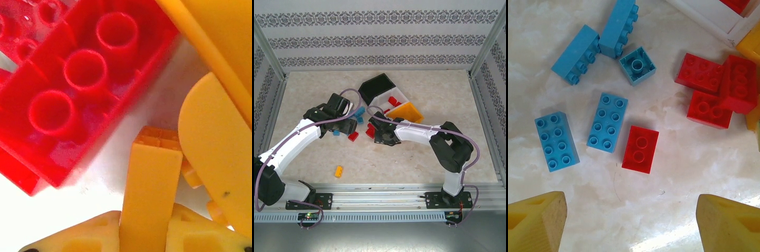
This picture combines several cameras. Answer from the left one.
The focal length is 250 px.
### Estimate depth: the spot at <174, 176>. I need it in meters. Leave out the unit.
0.072

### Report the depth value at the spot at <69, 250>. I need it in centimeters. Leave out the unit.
6.9

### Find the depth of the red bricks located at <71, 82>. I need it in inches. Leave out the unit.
2.9

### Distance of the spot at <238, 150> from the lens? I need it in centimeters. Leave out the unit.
6.7

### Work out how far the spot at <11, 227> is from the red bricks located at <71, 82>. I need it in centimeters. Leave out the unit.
9.9

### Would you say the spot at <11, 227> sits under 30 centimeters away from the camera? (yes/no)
yes

